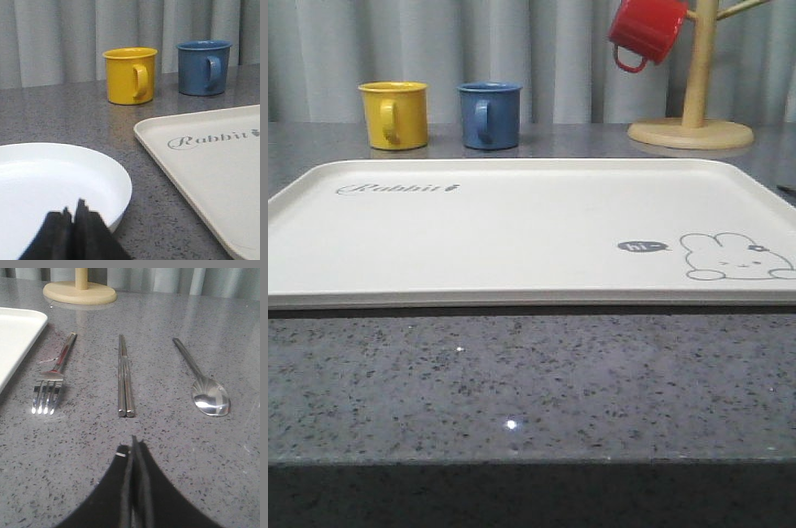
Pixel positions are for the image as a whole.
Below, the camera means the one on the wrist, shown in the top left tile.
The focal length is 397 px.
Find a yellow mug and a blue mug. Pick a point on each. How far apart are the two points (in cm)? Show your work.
Yellow mug: at (131, 75), depth ~ 54.4 cm
Blue mug: at (204, 67), depth ~ 55.7 cm
Gap in the image plane ~ 10.4 cm
Depth gap = 55.7 - 54.4 = 1.3 cm
Distance = sqrt(gap in the image plane**2 + depth gap**2) = sqrt(10.4**2 + 1.3**2) = 10.5 cm
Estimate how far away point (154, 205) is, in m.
0.307
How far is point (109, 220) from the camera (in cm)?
28.0
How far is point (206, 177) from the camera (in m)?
0.336
